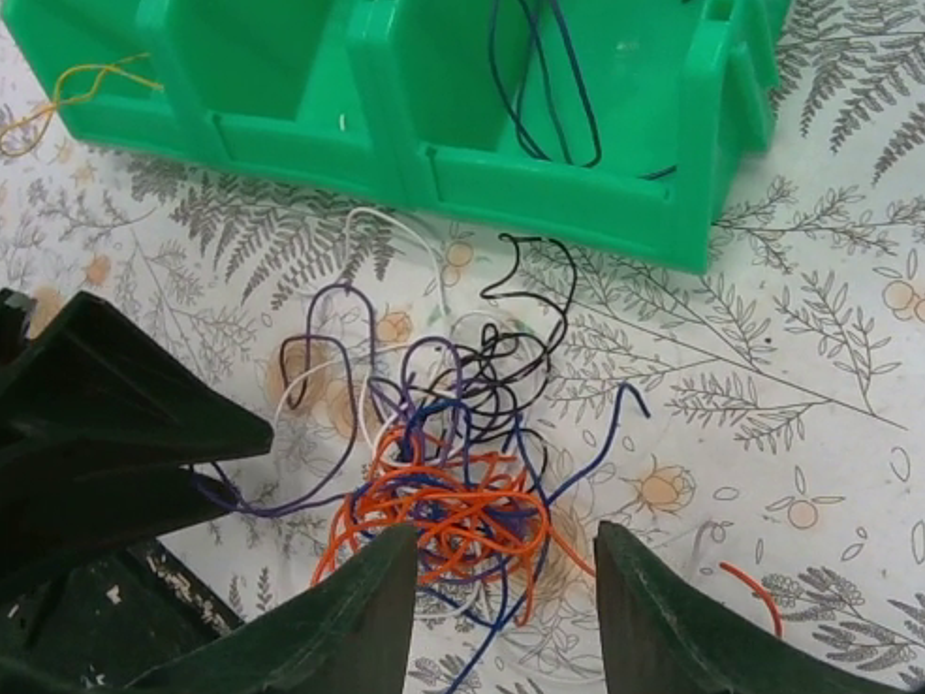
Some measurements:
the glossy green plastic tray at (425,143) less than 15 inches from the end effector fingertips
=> yes
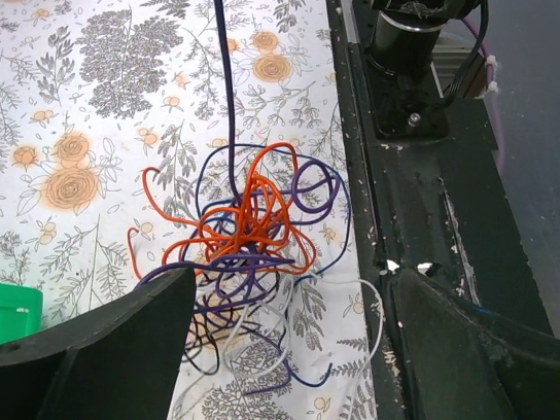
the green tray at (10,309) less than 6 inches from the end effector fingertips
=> no
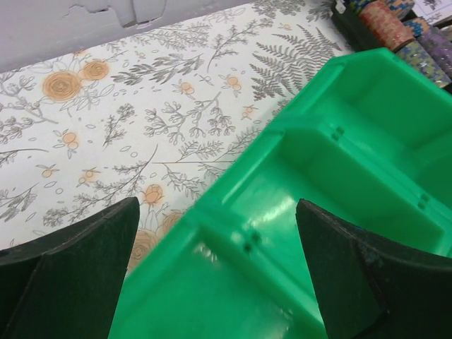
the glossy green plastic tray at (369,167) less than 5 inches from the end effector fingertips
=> no
